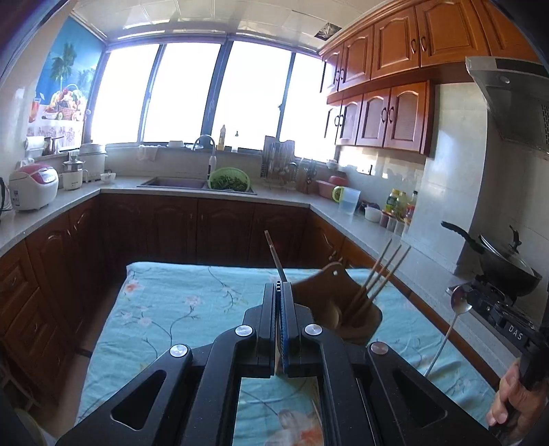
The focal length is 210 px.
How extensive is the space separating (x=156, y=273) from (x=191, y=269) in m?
0.098

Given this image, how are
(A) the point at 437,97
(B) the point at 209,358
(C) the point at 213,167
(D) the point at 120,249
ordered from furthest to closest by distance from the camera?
(C) the point at 213,167 → (D) the point at 120,249 → (A) the point at 437,97 → (B) the point at 209,358

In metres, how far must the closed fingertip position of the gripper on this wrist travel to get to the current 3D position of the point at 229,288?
0.412

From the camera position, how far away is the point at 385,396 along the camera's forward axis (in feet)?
0.147

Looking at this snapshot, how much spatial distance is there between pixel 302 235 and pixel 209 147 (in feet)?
3.807

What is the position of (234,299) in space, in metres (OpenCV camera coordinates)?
(-0.096, 0.148, 0.480)

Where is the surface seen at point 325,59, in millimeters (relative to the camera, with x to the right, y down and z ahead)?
(509, -1821, 1644)

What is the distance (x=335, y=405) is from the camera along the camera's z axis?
0.043 metres

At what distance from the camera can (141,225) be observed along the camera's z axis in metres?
1.206

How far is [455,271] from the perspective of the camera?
74.0 centimetres

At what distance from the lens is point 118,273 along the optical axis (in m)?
1.251

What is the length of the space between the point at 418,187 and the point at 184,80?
225.3 cm

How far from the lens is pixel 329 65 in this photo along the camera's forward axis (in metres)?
1.579

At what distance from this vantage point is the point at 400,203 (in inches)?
49.91

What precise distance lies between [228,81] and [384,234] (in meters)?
1.922

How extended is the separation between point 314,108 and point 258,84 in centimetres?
61.3

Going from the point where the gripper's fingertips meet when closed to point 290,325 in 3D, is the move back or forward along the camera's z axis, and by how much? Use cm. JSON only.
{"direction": "back", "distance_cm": 4.7}

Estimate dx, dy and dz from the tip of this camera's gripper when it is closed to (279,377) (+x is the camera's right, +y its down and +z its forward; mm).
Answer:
(6, 204, 177)

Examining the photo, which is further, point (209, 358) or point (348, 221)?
point (348, 221)

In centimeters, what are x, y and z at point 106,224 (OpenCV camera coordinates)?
(-116.2, -7.6, 114.3)

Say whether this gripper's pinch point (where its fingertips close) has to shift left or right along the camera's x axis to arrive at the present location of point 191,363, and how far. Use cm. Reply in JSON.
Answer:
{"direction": "left", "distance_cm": 2.9}

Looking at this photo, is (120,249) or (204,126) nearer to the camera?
(120,249)

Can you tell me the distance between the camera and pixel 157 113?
5.495 feet

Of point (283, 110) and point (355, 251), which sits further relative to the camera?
point (283, 110)

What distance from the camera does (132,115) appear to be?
5.203 ft

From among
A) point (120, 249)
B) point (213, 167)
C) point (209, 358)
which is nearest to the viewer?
point (209, 358)

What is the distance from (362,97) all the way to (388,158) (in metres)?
0.524
